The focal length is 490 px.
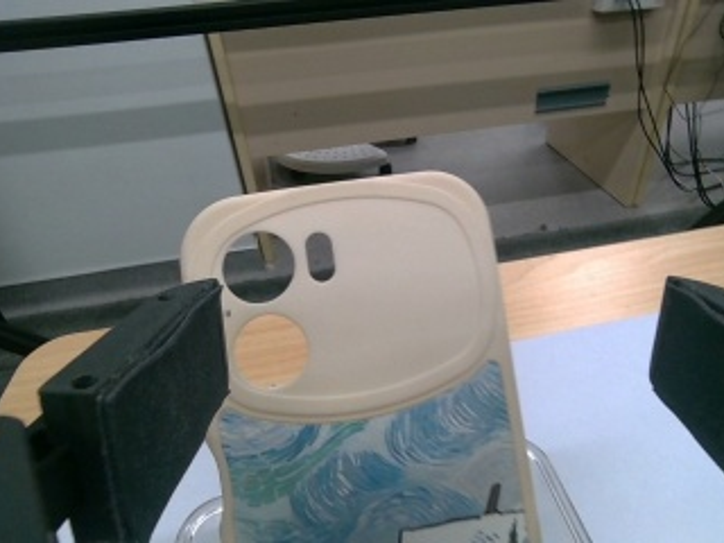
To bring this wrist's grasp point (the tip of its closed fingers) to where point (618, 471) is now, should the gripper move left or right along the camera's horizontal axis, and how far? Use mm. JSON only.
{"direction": "right", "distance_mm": 96}

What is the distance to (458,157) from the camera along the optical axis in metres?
2.015

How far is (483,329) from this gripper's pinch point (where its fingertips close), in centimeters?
2.8

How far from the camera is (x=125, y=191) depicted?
1242mm

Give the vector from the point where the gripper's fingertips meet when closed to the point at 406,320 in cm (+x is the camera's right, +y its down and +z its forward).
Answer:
(-0.3, 0.6, 1.8)

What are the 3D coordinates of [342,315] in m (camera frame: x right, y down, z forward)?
(-0.005, 0.012, 0.130)

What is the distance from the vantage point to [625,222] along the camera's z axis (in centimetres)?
152.7

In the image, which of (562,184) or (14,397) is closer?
(14,397)

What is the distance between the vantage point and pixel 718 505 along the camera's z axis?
0.623ft

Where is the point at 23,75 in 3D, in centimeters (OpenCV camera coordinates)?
(-72.1, -41.8, 107.6)

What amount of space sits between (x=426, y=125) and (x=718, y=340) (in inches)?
52.41

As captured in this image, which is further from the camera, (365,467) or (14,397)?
(14,397)

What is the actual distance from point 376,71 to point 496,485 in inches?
47.89

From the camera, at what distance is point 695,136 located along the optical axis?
147.4 centimetres

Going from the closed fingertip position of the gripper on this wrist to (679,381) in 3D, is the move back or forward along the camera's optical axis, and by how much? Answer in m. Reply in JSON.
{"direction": "back", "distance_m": 0.037}

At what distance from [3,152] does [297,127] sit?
0.670 metres

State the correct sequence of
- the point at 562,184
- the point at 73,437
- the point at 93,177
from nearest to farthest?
the point at 73,437 < the point at 93,177 < the point at 562,184

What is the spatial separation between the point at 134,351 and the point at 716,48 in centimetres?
172.8

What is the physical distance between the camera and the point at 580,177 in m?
1.776

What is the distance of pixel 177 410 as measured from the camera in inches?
3.09

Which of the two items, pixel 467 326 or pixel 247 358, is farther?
pixel 247 358

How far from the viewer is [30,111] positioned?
111.5 cm

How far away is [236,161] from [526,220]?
3.036 feet

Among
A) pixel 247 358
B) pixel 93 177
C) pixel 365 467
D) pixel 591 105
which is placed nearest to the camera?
pixel 365 467

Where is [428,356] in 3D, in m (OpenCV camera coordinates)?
(0.018, 0.023, 0.130)

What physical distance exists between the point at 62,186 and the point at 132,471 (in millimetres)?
1357

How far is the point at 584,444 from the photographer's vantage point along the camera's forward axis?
21.7cm
